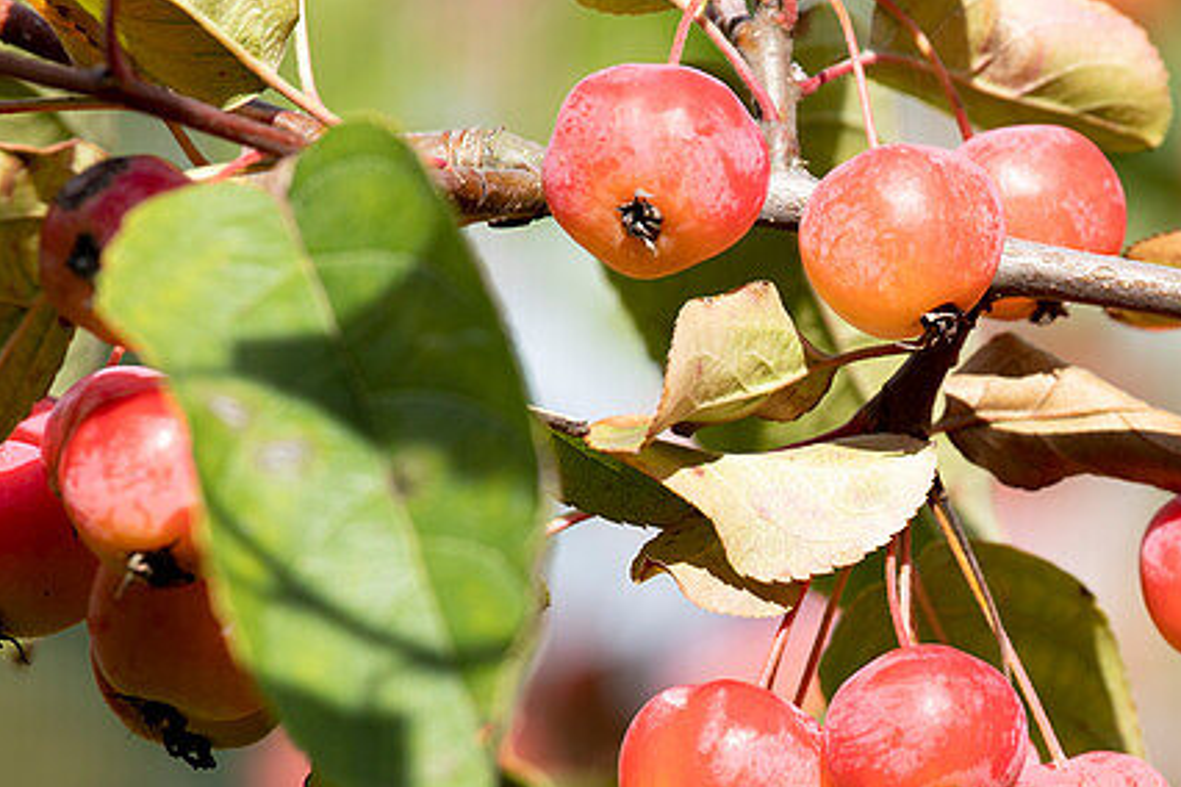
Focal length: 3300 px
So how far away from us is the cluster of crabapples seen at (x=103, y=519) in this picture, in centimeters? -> 28.6 centimeters
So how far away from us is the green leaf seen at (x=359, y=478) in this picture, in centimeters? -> 25.2 centimeters
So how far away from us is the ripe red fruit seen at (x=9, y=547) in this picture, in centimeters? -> 32.0 centimeters
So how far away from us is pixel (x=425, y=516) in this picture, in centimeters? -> 25.1 centimeters
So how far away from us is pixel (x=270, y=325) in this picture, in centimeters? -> 25.7 centimeters
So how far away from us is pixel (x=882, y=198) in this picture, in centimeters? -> 30.5 centimeters
